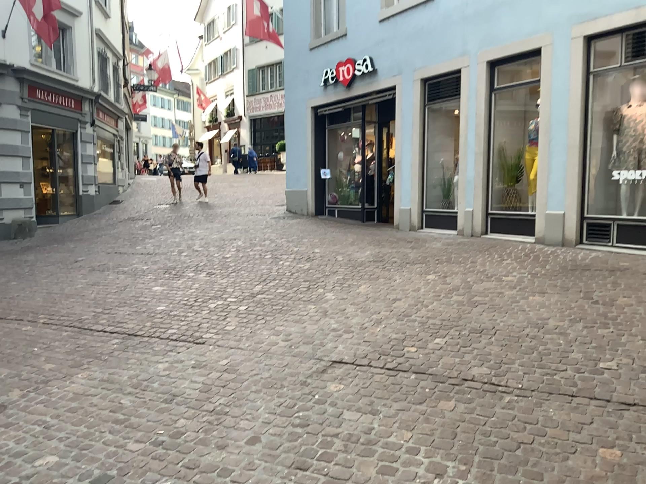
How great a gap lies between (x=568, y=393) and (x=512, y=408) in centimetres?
38

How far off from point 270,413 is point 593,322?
260 cm

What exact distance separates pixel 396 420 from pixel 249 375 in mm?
1172

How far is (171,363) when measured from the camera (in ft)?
13.2

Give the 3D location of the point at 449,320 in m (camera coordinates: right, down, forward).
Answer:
(1.09, 0.64, 4.44)

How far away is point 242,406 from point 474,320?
2107mm

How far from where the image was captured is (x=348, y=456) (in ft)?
8.60

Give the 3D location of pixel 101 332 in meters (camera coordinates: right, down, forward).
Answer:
(-1.96, 0.82, 4.88)

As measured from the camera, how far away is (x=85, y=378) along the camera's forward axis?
12.6 feet

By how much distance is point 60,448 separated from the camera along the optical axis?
2887 millimetres

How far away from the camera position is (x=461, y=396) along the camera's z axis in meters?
3.14

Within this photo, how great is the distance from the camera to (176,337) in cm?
456

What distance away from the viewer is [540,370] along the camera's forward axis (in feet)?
11.1

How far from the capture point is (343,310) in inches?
194

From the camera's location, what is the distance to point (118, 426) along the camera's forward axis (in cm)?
310

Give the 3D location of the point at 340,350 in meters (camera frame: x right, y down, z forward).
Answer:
(0.17, 0.80, 3.99)
